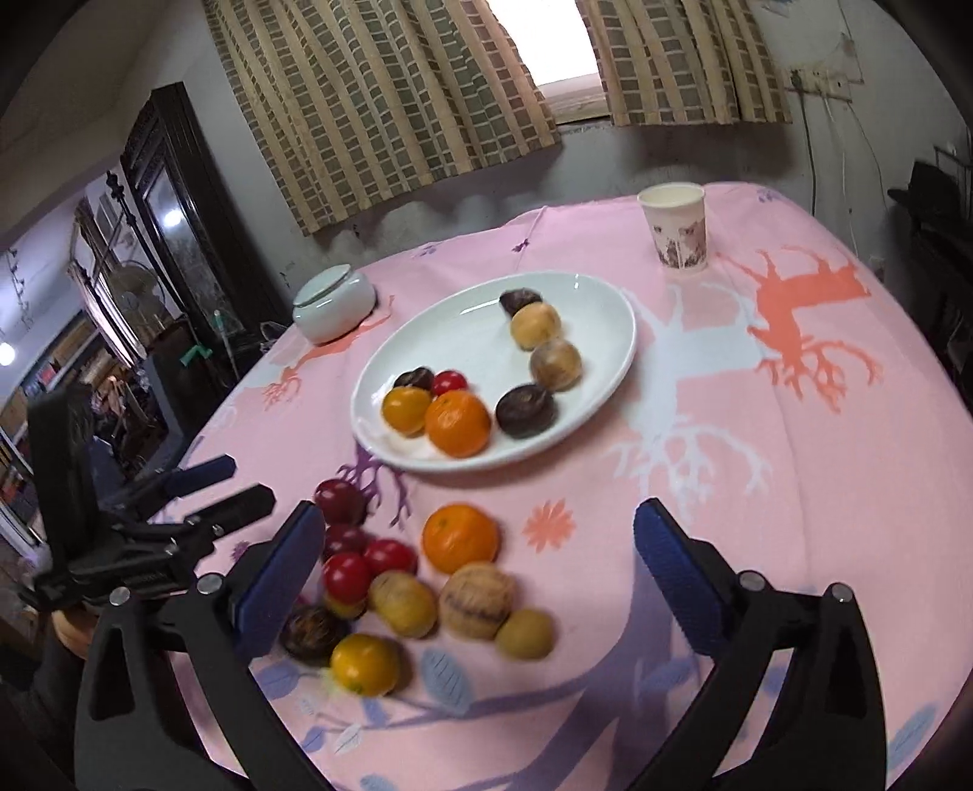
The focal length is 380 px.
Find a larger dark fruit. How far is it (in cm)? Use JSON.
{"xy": [528, 410], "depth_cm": 24.2}
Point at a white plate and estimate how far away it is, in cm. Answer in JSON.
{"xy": [464, 333], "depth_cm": 39.0}
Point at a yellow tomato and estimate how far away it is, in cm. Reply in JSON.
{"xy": [363, 660], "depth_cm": 14.8}
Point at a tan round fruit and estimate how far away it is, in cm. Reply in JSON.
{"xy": [478, 594], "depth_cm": 15.6}
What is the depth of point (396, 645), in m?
0.18
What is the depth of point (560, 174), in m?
0.88
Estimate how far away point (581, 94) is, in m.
0.71
